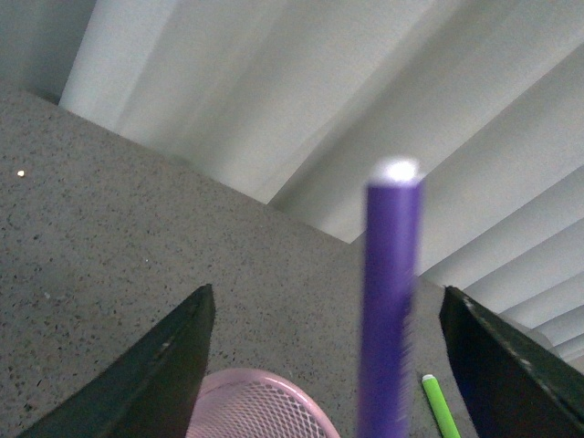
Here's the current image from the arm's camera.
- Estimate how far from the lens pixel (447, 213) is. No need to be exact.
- Close to 50 centimetres.
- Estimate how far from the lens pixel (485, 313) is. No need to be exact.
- Close to 9 centimetres.
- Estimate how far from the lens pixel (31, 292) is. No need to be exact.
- Close to 21 centimetres.
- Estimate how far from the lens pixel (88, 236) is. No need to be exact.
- Close to 25 centimetres.
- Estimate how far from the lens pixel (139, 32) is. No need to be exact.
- Close to 29 centimetres.
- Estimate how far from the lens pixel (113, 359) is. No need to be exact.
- Close to 21 centimetres.
